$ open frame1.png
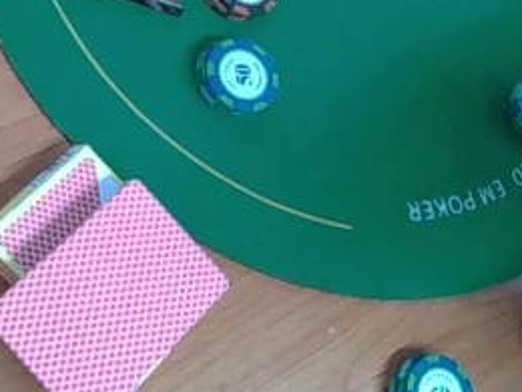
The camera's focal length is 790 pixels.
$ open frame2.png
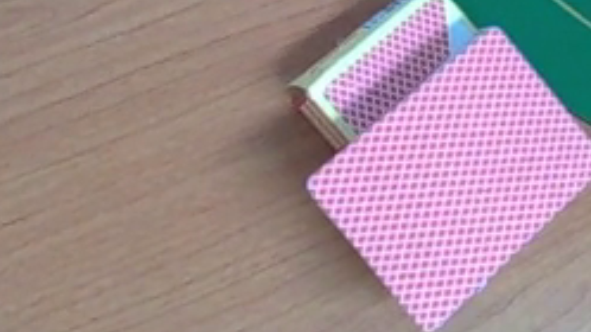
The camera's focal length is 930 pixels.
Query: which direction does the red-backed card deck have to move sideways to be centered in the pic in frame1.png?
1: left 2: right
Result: 2
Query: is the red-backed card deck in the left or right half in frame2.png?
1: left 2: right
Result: 2
